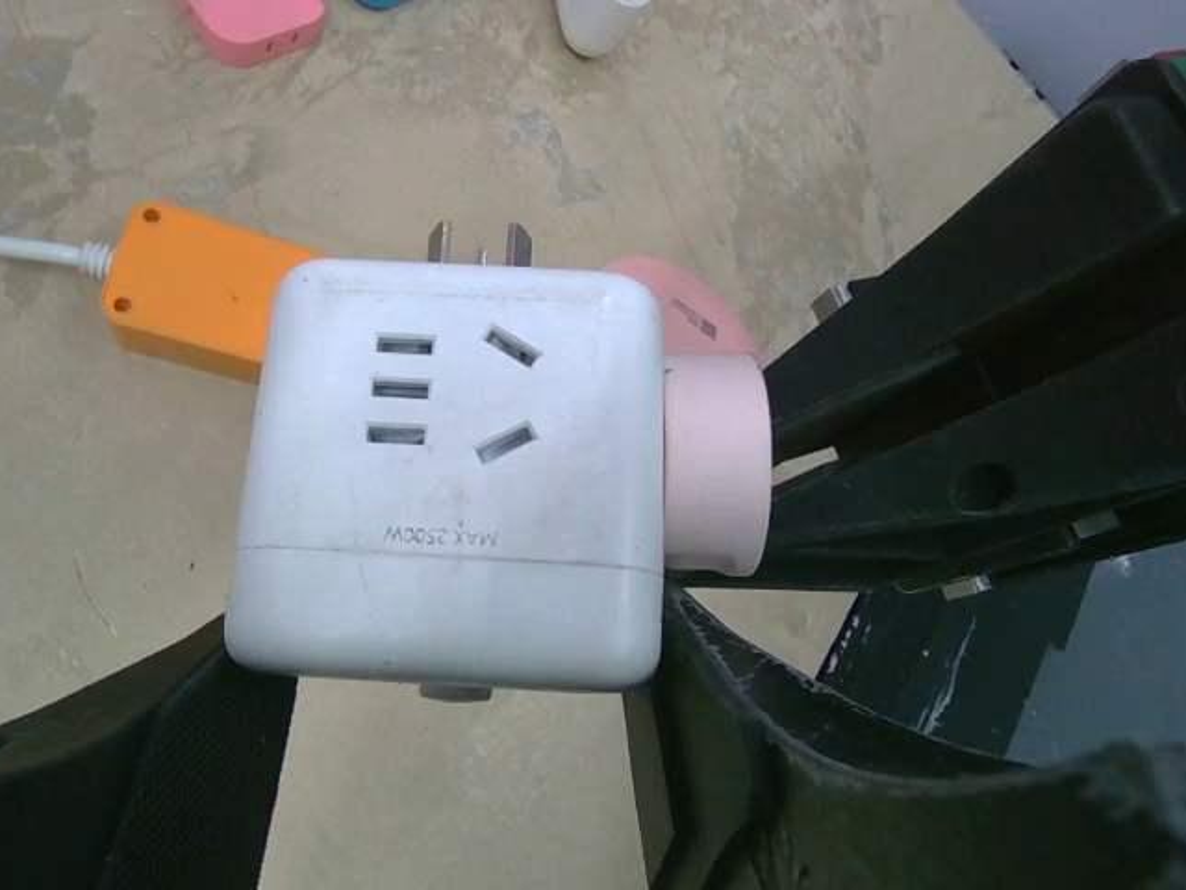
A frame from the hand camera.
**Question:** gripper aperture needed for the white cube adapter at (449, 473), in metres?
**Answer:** About 0.055 m

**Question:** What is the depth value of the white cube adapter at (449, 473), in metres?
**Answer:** About 0.104 m

